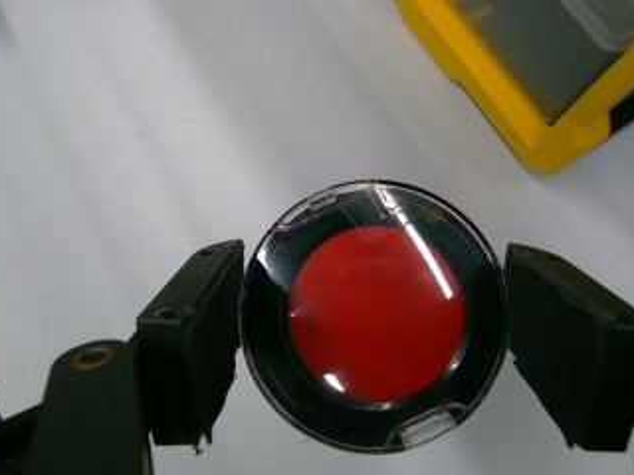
**Question:** depth of the spot at pixel 339,272
[meters]
**Answer:** 0.083 m

**Question:** The spot at pixel 310,171 closer than the spot at pixel 440,365?
**Answer:** no

**Question:** Compute the depth of the spot at pixel 496,105 in camera coordinates. [meters]
**Answer:** 0.218 m

**Question:** Tell me the distance from the camera to the spot at pixel 242,414. [meters]
**Answer:** 0.212 m

**Question:** What's the distance to the spot at pixel 304,60 from the camera position, in meters?
**Answer:** 0.253 m

**Question:** How far back from the lens is the spot at pixel 585,210, in meters?
**Answer:** 0.226 m

